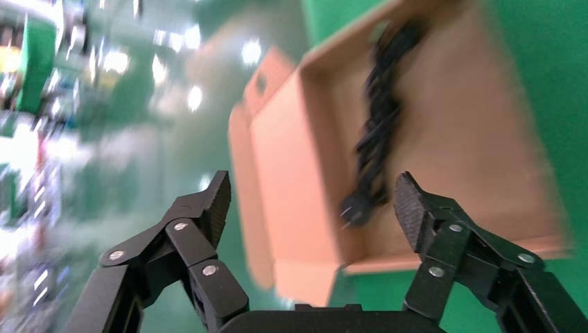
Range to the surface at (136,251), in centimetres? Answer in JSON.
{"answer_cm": 10.0}
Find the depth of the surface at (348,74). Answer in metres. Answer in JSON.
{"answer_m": 0.363}
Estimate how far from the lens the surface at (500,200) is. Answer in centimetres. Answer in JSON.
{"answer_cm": 25.8}
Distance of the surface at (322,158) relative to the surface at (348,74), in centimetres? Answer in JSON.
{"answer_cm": 10.7}
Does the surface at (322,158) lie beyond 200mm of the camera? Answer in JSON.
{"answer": true}
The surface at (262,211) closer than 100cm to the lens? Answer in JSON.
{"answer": true}
